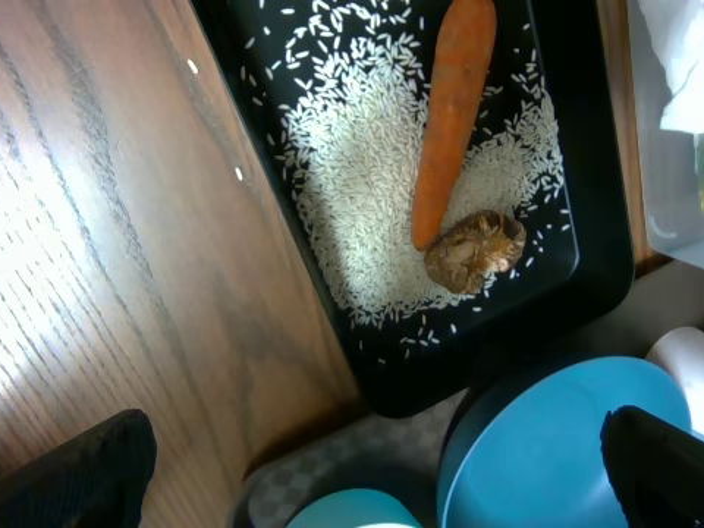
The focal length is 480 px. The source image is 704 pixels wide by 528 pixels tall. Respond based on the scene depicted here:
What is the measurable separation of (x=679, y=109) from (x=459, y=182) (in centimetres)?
14.7

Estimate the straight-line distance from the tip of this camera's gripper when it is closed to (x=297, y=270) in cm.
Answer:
18.7

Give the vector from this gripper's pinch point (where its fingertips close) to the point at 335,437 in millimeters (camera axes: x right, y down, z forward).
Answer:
(-15, 80, 217)

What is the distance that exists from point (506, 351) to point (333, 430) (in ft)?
0.409

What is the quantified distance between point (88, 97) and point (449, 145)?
0.575 feet

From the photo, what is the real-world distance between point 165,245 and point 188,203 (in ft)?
0.084

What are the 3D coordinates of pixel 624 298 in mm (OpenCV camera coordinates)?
(176, 22, 295)

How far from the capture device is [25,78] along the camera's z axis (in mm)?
218

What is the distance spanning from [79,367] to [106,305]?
0.038 meters

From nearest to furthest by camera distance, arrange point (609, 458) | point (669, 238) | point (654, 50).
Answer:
point (609, 458), point (654, 50), point (669, 238)

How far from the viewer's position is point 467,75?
23.6cm

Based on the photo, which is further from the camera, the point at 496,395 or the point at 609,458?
the point at 496,395

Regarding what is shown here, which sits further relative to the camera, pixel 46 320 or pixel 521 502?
pixel 521 502

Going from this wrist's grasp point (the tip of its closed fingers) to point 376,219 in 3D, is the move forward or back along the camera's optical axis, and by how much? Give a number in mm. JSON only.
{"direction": "forward", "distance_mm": 179}

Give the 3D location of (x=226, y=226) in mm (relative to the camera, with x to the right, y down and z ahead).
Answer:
(-66, -20, 259)

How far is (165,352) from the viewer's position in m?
0.271

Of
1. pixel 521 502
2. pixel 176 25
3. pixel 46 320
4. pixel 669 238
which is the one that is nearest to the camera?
pixel 176 25

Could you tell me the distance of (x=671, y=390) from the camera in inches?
12.71

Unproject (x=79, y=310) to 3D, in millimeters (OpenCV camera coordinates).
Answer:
(-140, 24, 253)

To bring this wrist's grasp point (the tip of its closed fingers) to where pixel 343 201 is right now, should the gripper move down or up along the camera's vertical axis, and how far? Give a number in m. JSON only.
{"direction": "up", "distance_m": 0.069}

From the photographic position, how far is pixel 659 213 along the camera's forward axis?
32.0cm

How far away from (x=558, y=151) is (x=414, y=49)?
0.113 metres

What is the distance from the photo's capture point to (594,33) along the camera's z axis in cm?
24.3

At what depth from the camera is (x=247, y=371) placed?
0.941 feet

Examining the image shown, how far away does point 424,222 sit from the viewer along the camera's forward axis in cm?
26.8

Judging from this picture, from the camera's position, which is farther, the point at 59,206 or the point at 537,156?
the point at 537,156

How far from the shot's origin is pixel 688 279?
35.6 centimetres
